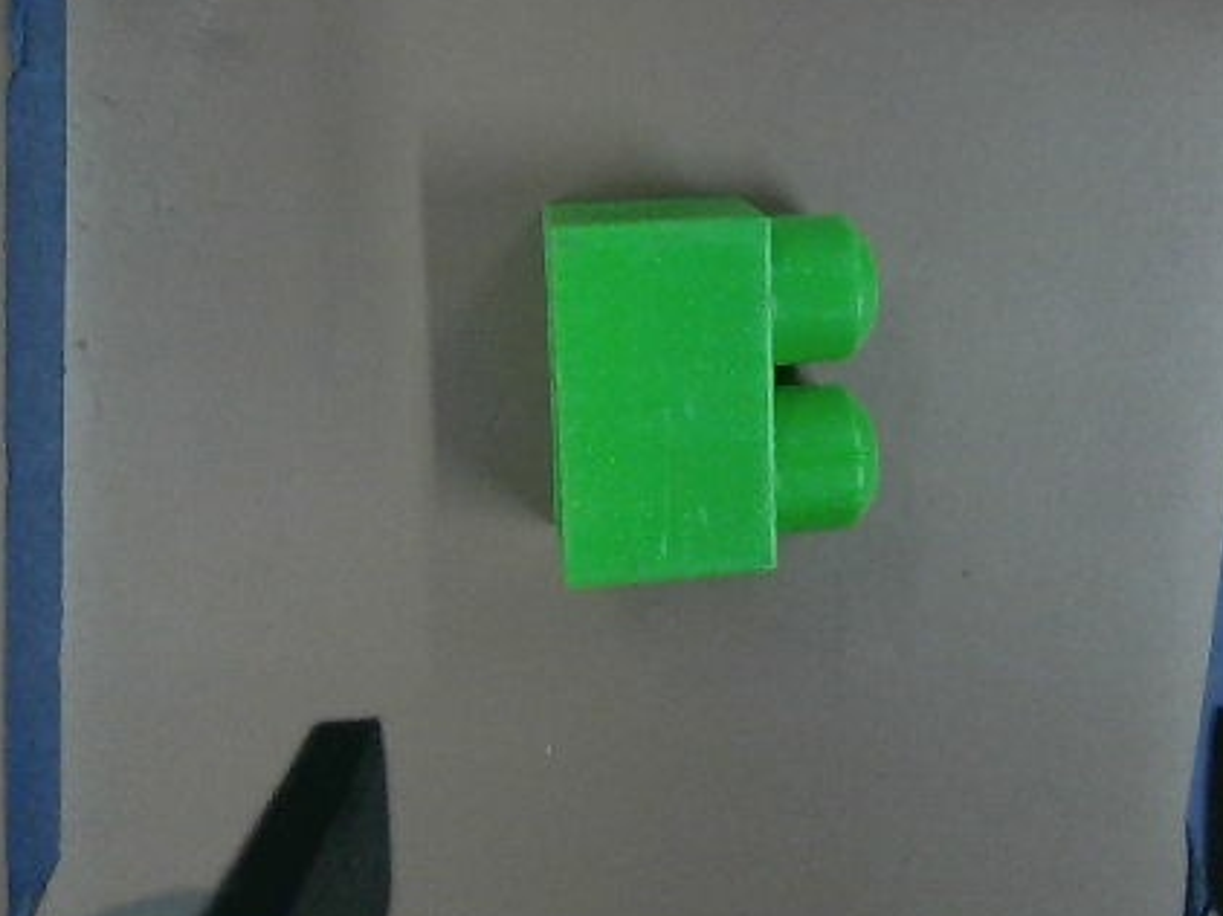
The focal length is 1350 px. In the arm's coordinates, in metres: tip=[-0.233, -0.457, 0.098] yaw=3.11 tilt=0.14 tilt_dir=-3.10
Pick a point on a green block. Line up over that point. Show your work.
Green block: pixel (694, 459)
Where the gripper would land: (705, 562)
Error right in the picture ≈ -0.002 m
Error up in the picture ≈ 0.018 m
Picture right, in the arm's axes = (cos(yaw), sin(yaw)) = (cos(3.11), sin(3.11)) = (-1.000, 0.032)
Picture up, in the arm's axes = (-sin(yaw), cos(yaw)) = (-0.032, -1.000)
Move = error right × picture right + error up × picture up = -0.002 × (-1.000, 0.032) + 0.018 × (-0.032, -1.000) = (0.001, -0.018) m
Target = tip + move = (-0.233, -0.457) + (0.001, -0.018) = (-0.232, -0.475) m
Distance to move = √(0.001² + (-0.018)²) = 0.018 m
Lined up before the move (within 0.02 m)? 0.018 < 0.02, so yes
